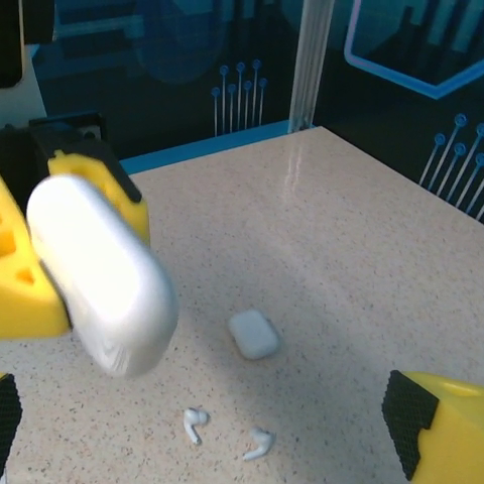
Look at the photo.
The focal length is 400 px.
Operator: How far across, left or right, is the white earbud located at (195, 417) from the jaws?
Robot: left by 0.2 centimeters
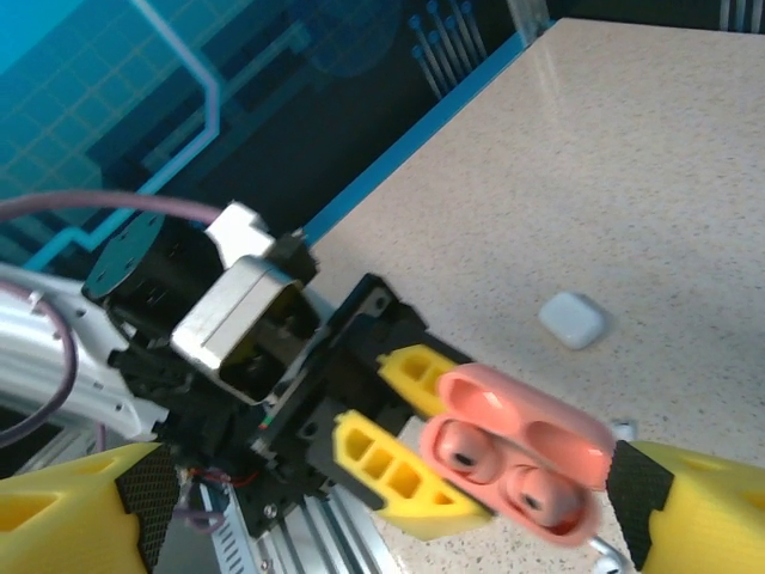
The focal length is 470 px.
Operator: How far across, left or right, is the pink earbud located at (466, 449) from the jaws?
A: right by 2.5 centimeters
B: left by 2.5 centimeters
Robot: A
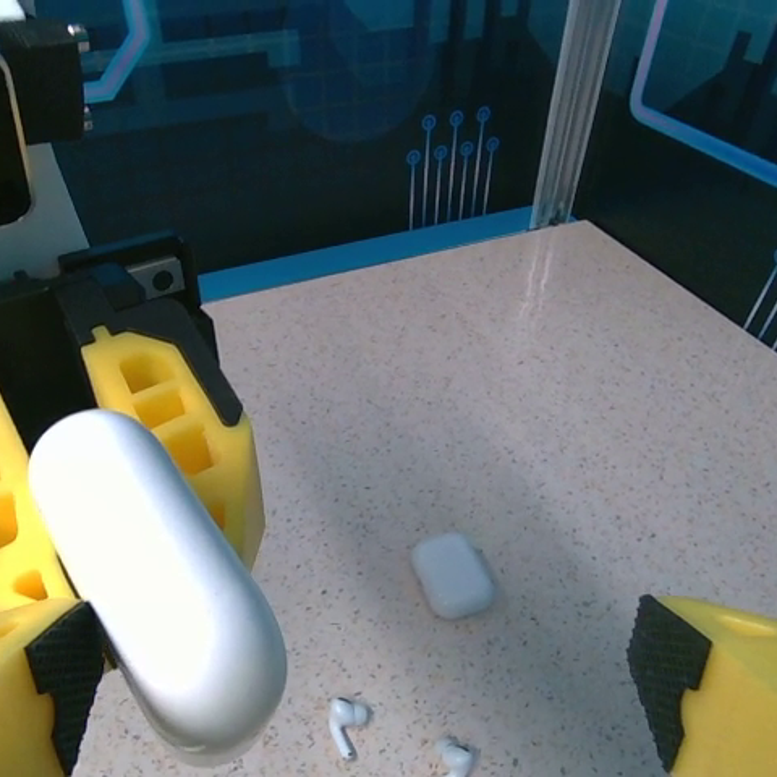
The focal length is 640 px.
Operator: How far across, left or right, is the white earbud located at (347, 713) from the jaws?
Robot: left by 0.7 centimeters
